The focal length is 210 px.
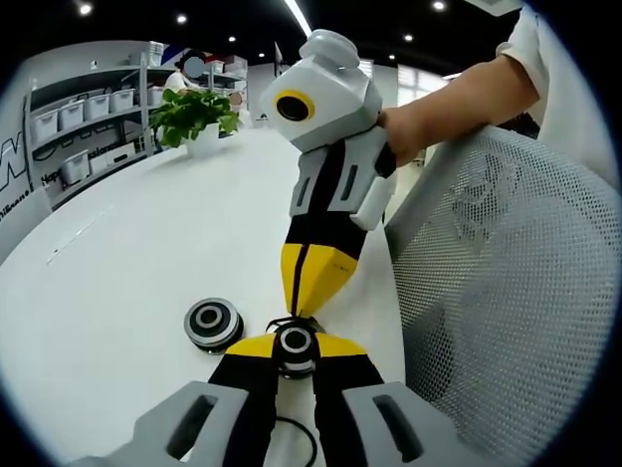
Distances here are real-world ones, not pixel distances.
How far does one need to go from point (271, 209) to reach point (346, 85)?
234 mm

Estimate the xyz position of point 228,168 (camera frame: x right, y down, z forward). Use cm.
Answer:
(-22.4, -17.8, 52.4)

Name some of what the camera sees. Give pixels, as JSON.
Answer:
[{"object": "thin black rubber ring", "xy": [280, 319]}]

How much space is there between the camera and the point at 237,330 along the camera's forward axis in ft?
0.42

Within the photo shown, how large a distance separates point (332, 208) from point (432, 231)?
0.486ft

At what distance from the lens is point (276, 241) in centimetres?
24.3

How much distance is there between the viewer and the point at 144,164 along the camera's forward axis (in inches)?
29.36

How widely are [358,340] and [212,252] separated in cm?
17.7

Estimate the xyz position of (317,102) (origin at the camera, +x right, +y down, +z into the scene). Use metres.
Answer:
(0.005, -0.081, 0.112)

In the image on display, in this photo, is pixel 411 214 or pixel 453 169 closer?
pixel 453 169

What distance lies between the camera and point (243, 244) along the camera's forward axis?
0.23 meters

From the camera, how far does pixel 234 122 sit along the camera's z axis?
2.184 feet

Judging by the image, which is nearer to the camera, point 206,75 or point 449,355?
point 449,355

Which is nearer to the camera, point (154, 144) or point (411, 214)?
point (411, 214)

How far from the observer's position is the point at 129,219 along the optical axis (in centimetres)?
28.4

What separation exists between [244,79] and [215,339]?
191.71 inches

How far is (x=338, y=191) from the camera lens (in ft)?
0.42

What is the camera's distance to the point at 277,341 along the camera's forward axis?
0.11 m
